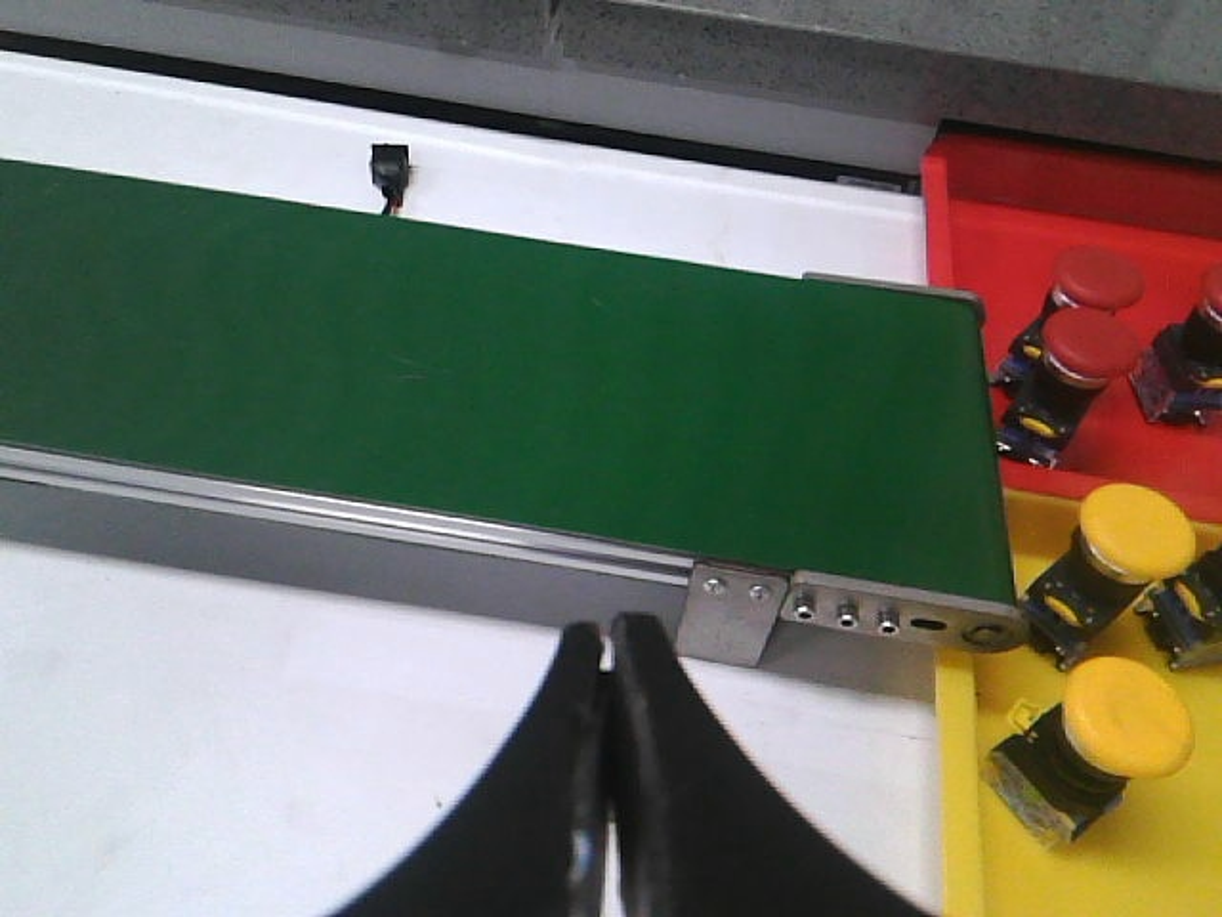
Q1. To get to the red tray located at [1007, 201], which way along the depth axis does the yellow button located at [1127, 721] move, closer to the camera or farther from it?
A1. farther

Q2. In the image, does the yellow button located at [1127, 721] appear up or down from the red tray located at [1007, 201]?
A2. down

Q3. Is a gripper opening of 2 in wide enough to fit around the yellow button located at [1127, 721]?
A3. yes

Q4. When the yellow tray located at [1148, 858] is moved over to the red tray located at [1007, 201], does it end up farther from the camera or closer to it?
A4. farther

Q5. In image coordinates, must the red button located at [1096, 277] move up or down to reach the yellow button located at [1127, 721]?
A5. down

